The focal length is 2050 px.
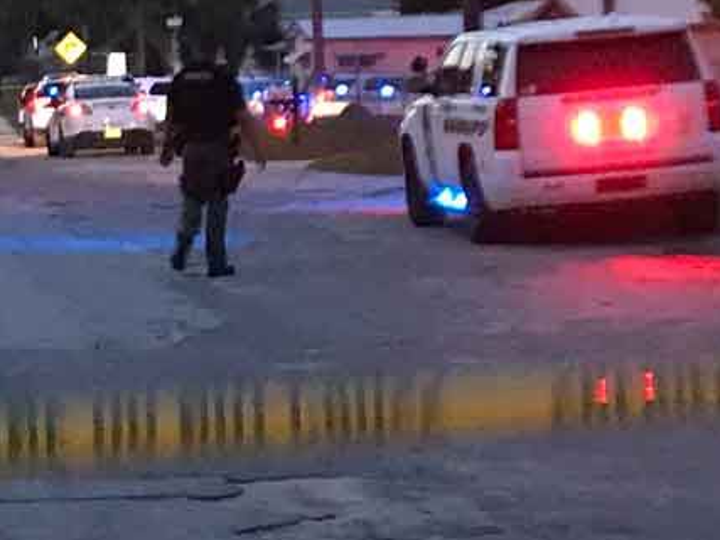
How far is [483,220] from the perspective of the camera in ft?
56.3

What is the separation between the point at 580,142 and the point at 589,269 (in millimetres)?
1794

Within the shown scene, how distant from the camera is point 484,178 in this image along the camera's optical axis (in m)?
16.8

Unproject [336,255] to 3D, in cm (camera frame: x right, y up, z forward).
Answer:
(-19, 12, 1685)

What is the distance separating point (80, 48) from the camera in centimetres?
6688

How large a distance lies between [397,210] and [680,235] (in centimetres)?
552

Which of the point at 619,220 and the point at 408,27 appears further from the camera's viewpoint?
the point at 408,27

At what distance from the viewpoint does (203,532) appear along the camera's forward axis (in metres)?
7.00

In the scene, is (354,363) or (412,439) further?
(354,363)

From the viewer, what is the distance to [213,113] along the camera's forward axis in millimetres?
14740

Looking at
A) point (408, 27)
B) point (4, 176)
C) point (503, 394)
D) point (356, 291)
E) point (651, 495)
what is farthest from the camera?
point (408, 27)

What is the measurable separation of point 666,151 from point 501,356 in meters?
6.12

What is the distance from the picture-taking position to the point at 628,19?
17.1 metres

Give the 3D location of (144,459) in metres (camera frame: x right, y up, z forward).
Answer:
(-0.86, -0.75, 8.15)

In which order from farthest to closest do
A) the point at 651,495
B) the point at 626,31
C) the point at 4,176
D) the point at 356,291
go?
1. the point at 4,176
2. the point at 626,31
3. the point at 356,291
4. the point at 651,495

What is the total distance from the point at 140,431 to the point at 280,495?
1.34m

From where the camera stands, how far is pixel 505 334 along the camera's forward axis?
38.4 ft

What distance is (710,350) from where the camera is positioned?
10.9 metres

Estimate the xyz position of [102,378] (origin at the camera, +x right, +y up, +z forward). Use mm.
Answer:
(-1280, -542, 10162)

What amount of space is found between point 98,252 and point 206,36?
119 inches

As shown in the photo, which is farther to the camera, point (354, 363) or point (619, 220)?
point (619, 220)

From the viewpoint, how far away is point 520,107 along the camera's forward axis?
54.1 ft

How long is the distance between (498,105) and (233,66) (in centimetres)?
231
